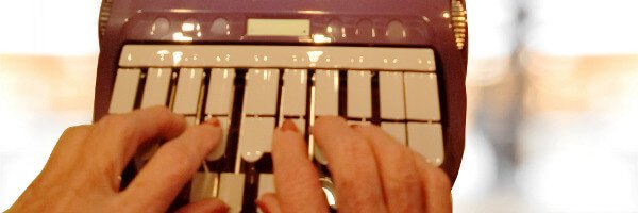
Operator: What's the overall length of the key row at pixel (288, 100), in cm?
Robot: around 18.7 cm
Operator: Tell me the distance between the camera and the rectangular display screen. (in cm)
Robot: around 58.8 cm
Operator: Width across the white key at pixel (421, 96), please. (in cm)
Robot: around 1.9 cm
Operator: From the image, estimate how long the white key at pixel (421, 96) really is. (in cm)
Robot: around 2.8 cm
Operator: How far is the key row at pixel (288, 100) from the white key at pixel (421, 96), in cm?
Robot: around 7.7 cm
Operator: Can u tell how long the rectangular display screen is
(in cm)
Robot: around 3.8 cm
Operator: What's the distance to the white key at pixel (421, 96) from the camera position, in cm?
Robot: around 55.7 cm
